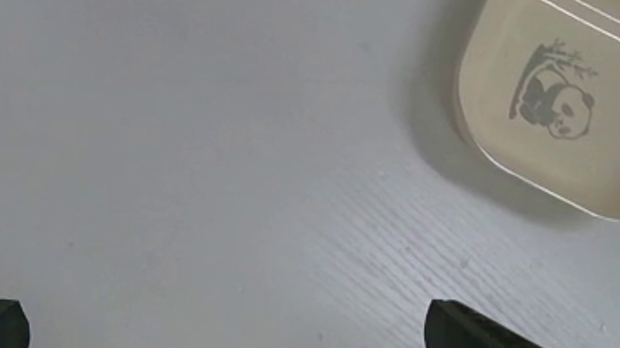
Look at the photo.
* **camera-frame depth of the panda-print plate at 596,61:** 39.0 centimeters.
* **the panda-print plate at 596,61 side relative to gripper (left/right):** Right.
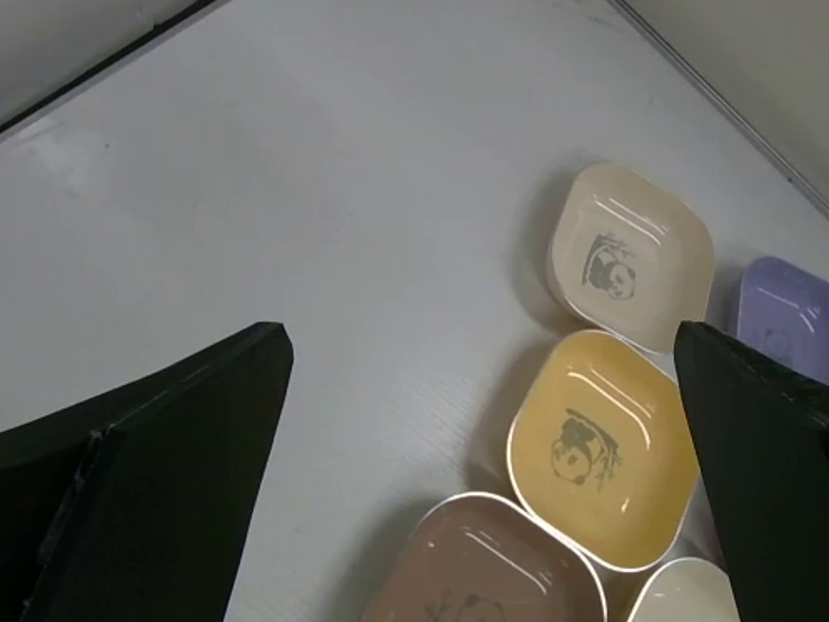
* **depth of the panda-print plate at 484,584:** 40.6 centimeters.
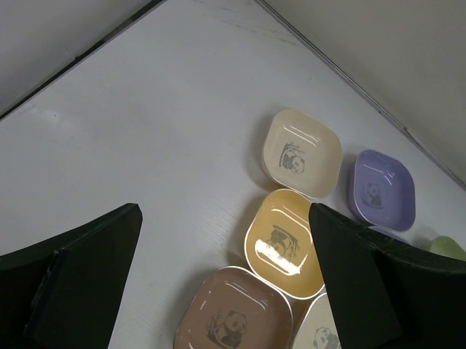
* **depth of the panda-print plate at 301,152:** 50.6 centimeters.
